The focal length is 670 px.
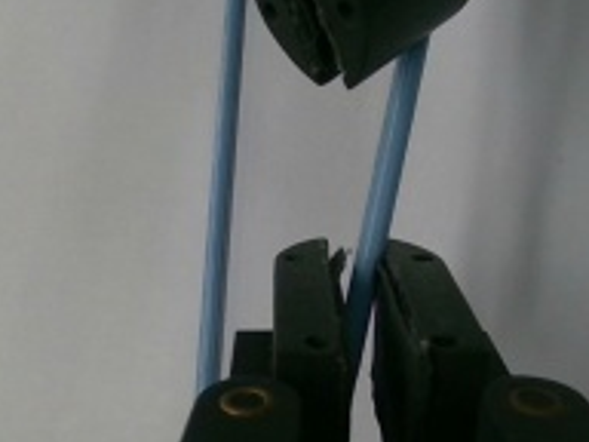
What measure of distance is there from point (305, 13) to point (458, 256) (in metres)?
0.064

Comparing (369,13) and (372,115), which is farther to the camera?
(372,115)

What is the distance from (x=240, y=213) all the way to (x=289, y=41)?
0.080 metres

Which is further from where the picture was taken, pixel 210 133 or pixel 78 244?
pixel 78 244

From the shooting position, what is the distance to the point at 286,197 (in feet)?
0.540

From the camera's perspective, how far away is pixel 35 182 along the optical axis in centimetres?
22.9

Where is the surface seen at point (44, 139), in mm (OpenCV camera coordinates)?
(-87, -28, 233)

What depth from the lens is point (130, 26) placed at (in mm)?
222

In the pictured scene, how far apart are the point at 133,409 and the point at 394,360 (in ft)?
0.367

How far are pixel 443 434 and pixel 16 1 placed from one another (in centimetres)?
26.1

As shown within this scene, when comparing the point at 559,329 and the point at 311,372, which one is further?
the point at 559,329

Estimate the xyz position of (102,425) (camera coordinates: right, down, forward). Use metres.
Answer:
(-0.053, 0.056, 0.179)

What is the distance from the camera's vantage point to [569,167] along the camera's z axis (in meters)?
0.128

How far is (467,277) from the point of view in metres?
0.133

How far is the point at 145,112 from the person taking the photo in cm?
20.5

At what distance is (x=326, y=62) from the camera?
0.315 feet

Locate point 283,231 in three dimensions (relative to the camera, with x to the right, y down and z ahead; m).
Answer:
(-0.003, 0.003, 0.163)

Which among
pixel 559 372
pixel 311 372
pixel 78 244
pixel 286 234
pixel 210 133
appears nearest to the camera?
pixel 311 372

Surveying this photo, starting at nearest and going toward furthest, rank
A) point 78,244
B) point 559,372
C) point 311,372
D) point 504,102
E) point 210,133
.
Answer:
point 311,372
point 559,372
point 504,102
point 210,133
point 78,244

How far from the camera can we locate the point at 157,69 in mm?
207

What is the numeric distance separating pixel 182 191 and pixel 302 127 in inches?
1.60

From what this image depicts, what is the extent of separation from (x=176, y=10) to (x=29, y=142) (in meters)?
0.075

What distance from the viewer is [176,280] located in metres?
0.178
